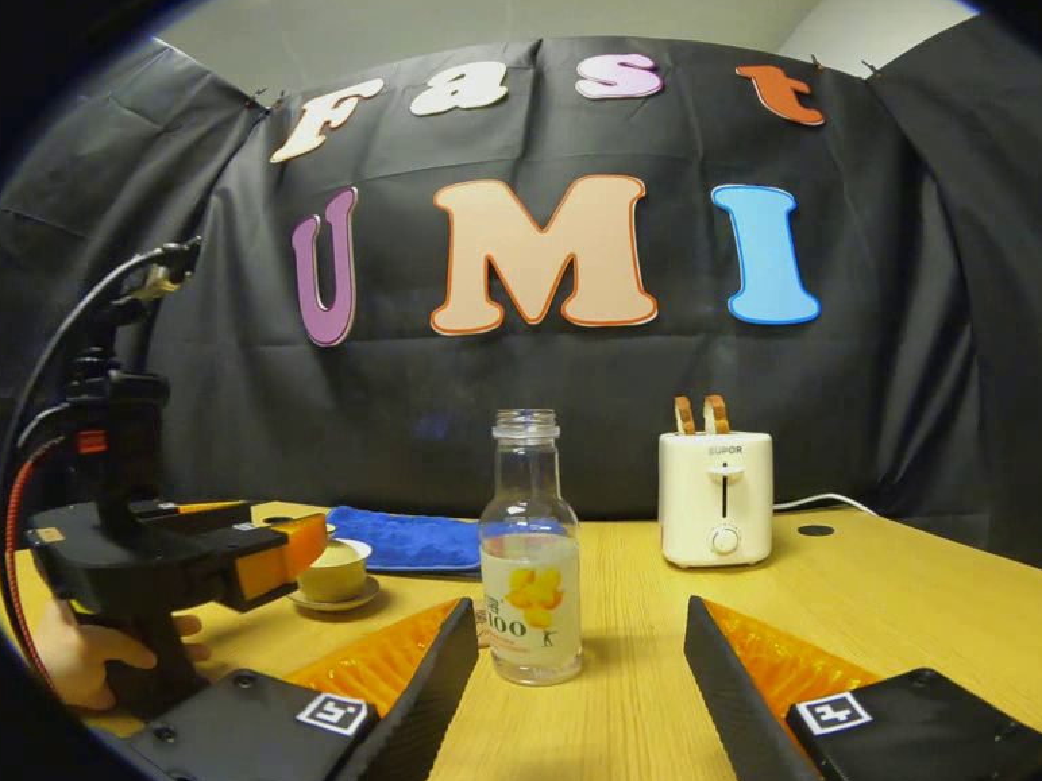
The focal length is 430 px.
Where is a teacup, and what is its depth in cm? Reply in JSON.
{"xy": [336, 573], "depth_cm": 29.5}
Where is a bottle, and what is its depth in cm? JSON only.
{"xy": [531, 572], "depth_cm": 22.4}
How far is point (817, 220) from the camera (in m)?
0.647
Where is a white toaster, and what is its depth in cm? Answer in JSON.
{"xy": [716, 498], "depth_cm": 43.5}
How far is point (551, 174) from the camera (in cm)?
68.2
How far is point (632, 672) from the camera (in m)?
0.245
